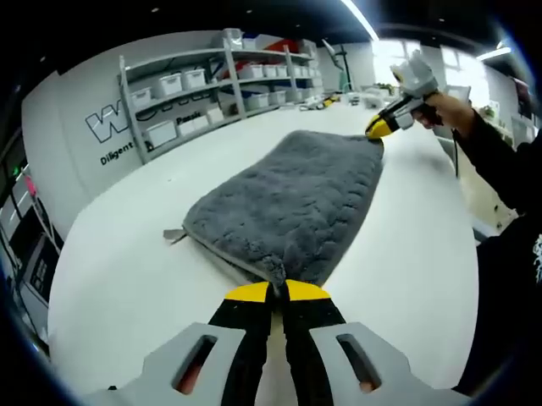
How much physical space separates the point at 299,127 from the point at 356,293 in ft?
2.03

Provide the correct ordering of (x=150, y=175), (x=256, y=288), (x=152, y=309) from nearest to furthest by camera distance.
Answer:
(x=256, y=288), (x=152, y=309), (x=150, y=175)

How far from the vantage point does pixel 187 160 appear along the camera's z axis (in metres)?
0.56

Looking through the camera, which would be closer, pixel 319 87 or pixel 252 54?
pixel 252 54

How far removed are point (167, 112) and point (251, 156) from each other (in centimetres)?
257.6

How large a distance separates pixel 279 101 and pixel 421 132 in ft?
10.72

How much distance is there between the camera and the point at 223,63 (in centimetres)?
242.4

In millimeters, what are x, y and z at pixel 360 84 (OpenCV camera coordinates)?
(2701, -3723, 4246)

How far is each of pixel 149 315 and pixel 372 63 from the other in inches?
250.20

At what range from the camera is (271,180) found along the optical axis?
0.720 feet

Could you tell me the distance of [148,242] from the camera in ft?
0.71

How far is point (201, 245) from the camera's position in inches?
7.59

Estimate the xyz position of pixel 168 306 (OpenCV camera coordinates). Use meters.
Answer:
(-0.100, 0.098, 0.127)

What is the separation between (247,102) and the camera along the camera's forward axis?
293.3 centimetres

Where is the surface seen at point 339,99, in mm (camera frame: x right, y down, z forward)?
(517, -824, 1192)

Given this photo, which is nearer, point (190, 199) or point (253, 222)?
point (253, 222)

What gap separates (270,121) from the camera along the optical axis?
34.31 inches

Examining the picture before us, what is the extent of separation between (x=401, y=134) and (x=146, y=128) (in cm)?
279.4

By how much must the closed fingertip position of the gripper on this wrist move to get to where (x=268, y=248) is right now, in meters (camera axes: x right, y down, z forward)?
(-0.002, -0.016, 0.010)

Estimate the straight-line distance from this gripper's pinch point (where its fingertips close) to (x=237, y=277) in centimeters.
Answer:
3.9

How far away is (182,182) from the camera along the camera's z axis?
0.38m

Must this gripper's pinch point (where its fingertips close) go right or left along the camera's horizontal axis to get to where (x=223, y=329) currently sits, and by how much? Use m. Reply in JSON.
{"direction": "left", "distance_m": 0.018}

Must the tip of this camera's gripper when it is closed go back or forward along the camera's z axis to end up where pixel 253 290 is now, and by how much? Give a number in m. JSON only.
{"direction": "back", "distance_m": 0.032}

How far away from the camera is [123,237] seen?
24.0 cm

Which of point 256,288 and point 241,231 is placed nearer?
point 256,288

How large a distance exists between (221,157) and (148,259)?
1.157 ft

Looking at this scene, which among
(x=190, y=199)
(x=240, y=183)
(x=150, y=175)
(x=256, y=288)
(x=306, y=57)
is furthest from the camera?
(x=306, y=57)
